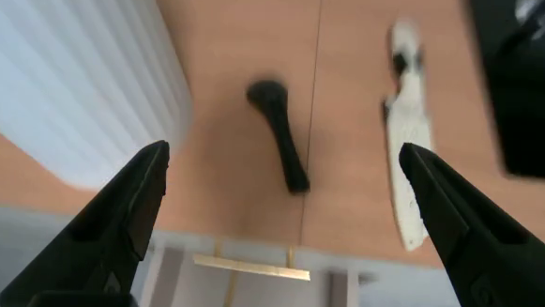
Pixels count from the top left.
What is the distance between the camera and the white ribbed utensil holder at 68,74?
167mm
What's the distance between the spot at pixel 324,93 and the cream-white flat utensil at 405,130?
99mm
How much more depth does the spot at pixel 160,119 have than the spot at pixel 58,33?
105mm
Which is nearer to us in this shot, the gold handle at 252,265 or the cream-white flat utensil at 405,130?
The cream-white flat utensil
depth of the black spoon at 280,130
309mm
